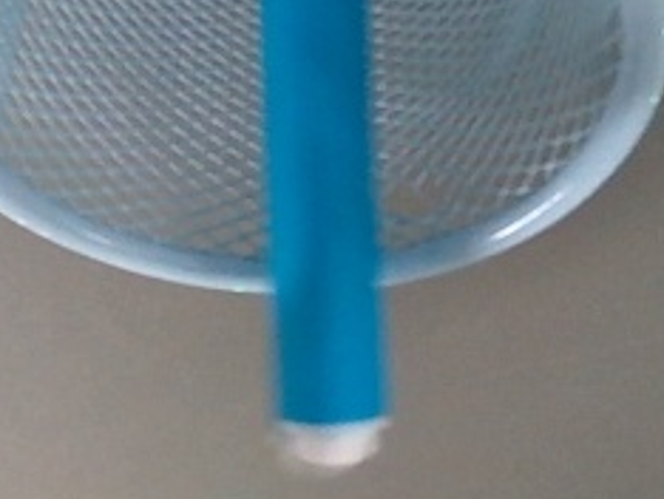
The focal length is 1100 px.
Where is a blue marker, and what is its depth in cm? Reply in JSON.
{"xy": [316, 89], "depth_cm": 13.5}
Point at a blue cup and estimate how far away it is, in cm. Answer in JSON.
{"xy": [61, 32], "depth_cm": 15.8}
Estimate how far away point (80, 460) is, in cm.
49.3
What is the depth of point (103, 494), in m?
0.530
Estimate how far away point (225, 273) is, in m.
0.159
